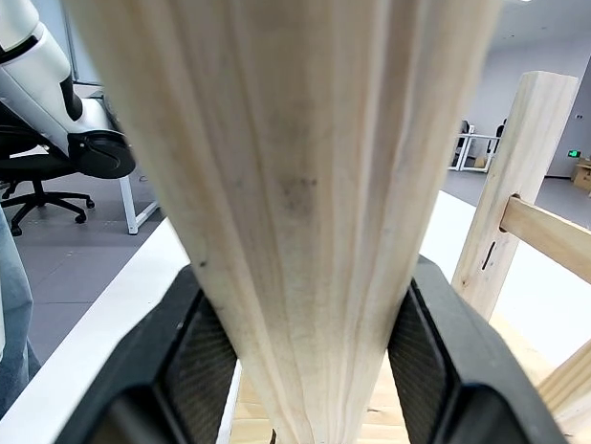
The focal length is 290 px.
Question: Who is nearer to the camera, pixel (343, 385) or pixel (32, 124)?
Answer: pixel (343, 385)

Question: What distance is pixel (322, 383) from the camera at? Report lengths in mm.
Answer: 79

Question: distance from pixel (343, 429) to pixel (331, 393)? Report lengths in mm.
Answer: 30

